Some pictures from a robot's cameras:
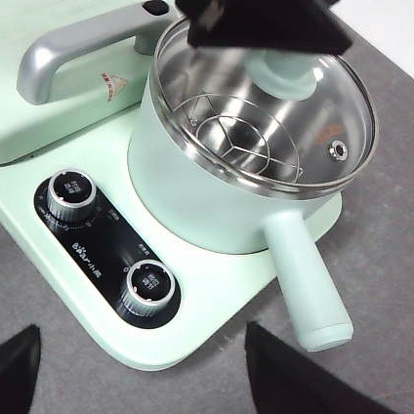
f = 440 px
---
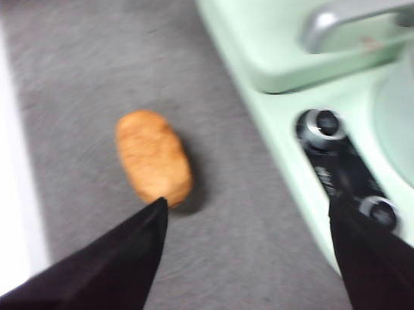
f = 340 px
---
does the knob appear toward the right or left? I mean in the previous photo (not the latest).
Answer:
Left
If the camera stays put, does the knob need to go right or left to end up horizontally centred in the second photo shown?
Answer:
Left
